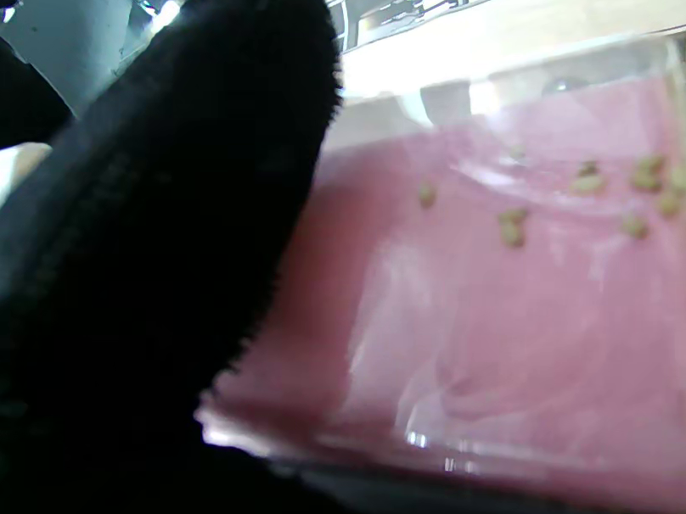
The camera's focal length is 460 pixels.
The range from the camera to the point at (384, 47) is 86.4 centimetres.
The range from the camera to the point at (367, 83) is 82.2 centimetres.
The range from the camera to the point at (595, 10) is 69.5 centimetres.
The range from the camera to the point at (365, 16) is 94.4 centimetres.
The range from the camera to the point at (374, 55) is 86.3 centimetres.
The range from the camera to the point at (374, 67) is 84.2 centimetres.
